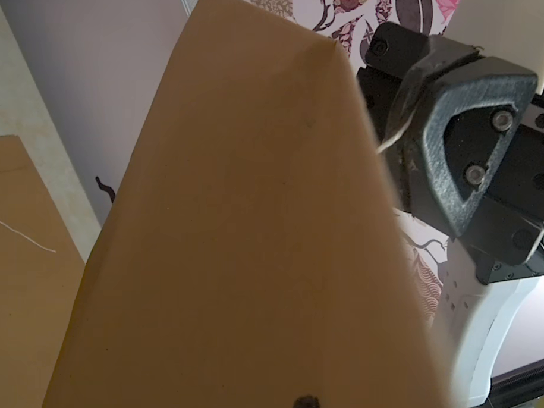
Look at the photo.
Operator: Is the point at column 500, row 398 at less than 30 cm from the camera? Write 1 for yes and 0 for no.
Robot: 0
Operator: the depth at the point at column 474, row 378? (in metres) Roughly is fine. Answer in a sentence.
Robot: The camera sees the point at column 474, row 378 at a depth of 0.35 m.
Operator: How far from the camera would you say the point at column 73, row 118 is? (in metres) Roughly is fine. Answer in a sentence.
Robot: The camera is separated from the point at column 73, row 118 by 0.77 m.
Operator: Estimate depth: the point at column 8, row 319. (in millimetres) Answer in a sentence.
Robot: In this image, the depth of the point at column 8, row 319 is roughly 494 mm.
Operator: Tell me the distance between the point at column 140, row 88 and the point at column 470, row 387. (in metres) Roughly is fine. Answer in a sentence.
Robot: The actual distance between the point at column 140, row 88 and the point at column 470, row 387 is close to 0.67 m.
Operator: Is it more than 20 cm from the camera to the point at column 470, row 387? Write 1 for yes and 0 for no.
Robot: 1
